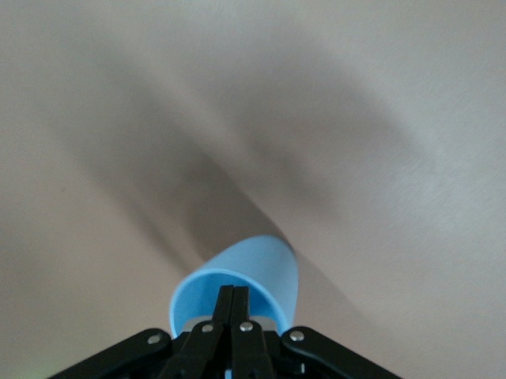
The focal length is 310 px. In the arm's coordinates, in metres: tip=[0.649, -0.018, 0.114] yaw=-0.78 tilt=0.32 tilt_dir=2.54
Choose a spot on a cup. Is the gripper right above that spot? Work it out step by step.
Cup: pixel (261, 262)
Where the gripper would land: (266, 258)
Gap right in the picture ≈ 0.002 m
Gap up in the picture ≈ 0.005 m
Picture right, in the arm's axes = (cos(yaw), sin(yaw)) = (cos(-0.78), sin(-0.78)) = (0.711, -0.703)
Picture up, in the arm's axes = (-sin(yaw), cos(yaw)) = (0.703, 0.711)
Move = gap right × picture right + gap up × picture up = 0.002 × (0.711, -0.703) + 0.005 × (0.703, 0.711) = (0.005, 0.002) m
New position = tip + move = (0.649, -0.018) + (0.005, 0.002) = (0.654, -0.016) m
Distance to move = √(0.005² + 0.002²) = 0.005 m
Lined up (within 0.02 m)? 0.005 < 0.02, so yes
